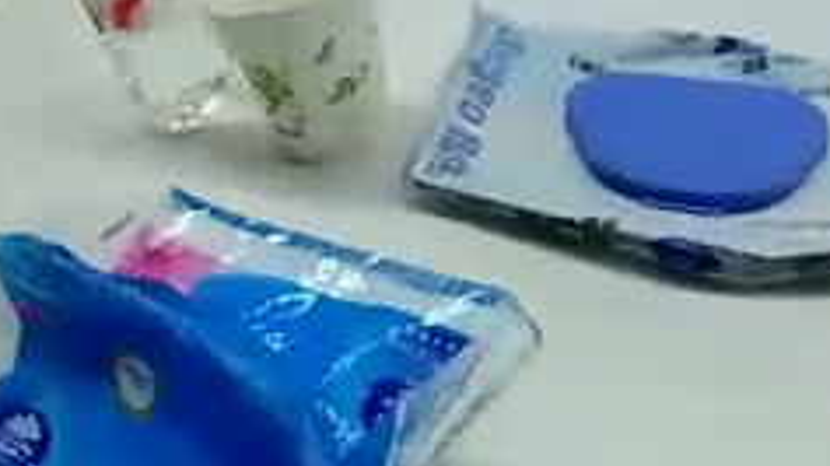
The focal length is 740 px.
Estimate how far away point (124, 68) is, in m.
0.348
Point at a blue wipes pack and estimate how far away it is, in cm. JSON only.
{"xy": [218, 362], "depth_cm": 15.2}
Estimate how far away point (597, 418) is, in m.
0.210
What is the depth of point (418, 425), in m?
0.126
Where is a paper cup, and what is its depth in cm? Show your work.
Position in the image: (309, 29)
Edges: (230, 53), (380, 39)
Span in the image = √((380 − 230)² + (53 − 39)²) = 151 px
Physical span ≈ 6.0 cm
Distance from the camera = focal length × physical span ÷ span in the image = 740 × 6.0 ÷ 151 = 29.4 cm
